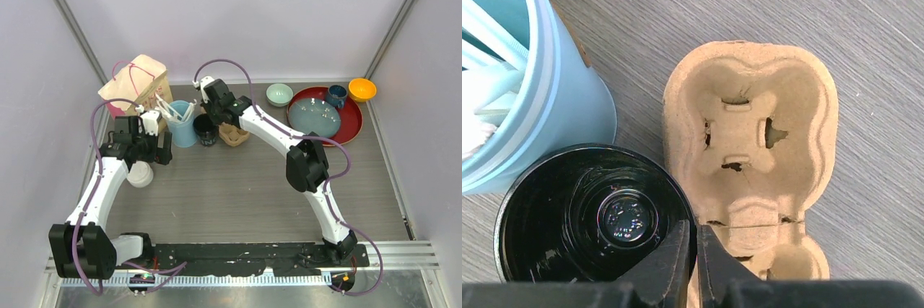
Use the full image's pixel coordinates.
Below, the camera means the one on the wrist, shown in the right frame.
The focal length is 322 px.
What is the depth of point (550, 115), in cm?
13.3
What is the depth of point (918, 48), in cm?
27.6
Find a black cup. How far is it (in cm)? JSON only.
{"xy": [591, 218], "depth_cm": 20.9}
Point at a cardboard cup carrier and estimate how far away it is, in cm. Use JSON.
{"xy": [757, 128], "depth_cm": 23.0}
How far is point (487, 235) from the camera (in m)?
0.249
